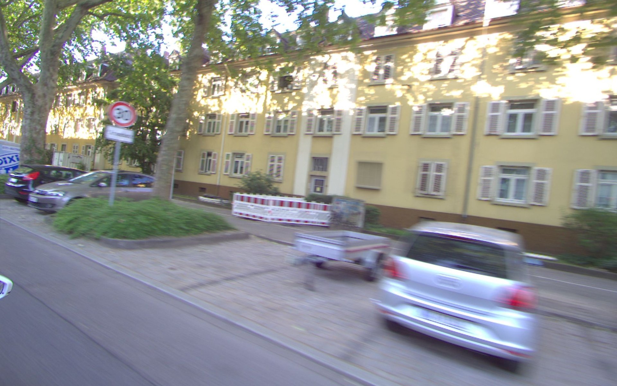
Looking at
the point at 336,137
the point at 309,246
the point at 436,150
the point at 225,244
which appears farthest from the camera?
the point at 336,137

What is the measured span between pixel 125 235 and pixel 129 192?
15.8ft

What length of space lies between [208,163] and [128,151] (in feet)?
18.1

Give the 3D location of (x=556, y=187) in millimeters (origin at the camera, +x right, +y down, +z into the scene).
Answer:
(10475, -600, 13453)

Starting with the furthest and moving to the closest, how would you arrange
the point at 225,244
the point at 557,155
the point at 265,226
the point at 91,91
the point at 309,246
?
the point at 91,91 → the point at 557,155 → the point at 265,226 → the point at 225,244 → the point at 309,246

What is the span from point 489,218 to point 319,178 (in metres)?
9.48

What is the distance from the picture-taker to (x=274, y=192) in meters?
18.6

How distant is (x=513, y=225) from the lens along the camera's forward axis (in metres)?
14.2

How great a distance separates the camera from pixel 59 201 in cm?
939

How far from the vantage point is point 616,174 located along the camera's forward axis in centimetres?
1264

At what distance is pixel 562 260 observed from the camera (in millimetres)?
11622

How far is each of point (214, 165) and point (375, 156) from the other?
42.4 feet

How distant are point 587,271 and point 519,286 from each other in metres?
9.41

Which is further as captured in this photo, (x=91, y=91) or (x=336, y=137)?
(x=91, y=91)

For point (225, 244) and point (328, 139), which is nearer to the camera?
point (225, 244)

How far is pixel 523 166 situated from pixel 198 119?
2252 cm

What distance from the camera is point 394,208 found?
17.0m

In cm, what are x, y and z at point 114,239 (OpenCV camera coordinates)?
(-414, 77, 672)

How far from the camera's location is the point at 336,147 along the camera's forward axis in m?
18.9

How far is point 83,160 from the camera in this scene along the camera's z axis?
31.2 meters

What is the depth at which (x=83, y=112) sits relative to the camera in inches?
1388

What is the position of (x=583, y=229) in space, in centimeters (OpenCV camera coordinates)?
(971, 95, 1125)

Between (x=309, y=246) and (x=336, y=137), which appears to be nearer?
(x=309, y=246)
